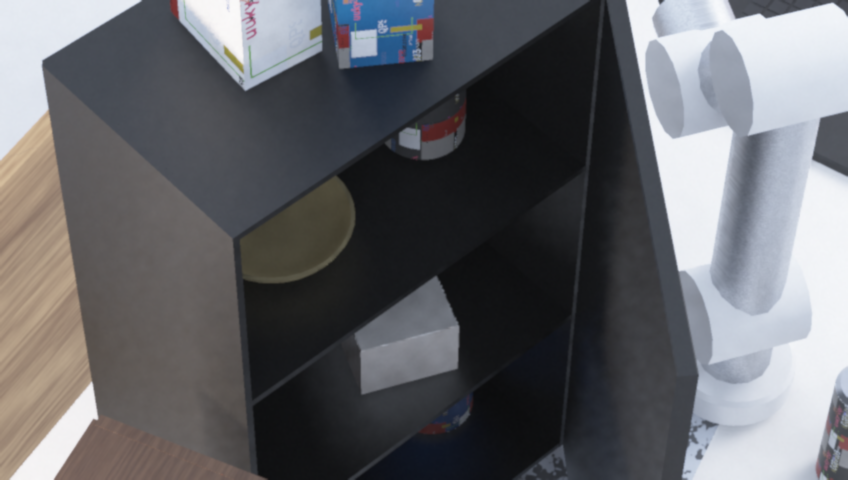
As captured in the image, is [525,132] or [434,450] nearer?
[525,132]

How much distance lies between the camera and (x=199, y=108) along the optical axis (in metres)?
1.68

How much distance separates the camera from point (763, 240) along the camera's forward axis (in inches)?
80.44

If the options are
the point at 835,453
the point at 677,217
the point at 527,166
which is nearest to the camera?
the point at 527,166

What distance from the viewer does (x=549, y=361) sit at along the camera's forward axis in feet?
6.97

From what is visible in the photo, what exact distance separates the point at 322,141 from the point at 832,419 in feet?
2.10

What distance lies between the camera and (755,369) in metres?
2.19

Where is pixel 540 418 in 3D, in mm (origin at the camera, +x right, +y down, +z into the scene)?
(103, 158, 2197)

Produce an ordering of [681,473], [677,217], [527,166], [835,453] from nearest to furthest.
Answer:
1. [681,473]
2. [527,166]
3. [835,453]
4. [677,217]

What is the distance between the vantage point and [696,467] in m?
2.19

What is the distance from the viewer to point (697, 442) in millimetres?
2203

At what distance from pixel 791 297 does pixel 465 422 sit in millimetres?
311

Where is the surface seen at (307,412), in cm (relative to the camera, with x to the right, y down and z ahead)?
(-9.3, 13.8, 198.3)

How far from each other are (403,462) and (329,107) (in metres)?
0.57

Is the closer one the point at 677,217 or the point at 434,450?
the point at 434,450

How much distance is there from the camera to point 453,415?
2.18 metres

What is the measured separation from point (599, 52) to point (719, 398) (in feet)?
1.61

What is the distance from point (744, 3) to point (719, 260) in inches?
20.22

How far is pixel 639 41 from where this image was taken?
2.51 m

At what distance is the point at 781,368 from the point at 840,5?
487 mm

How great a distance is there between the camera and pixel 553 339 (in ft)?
6.88

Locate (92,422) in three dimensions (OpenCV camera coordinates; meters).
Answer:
(-0.236, 0.130, 1.769)
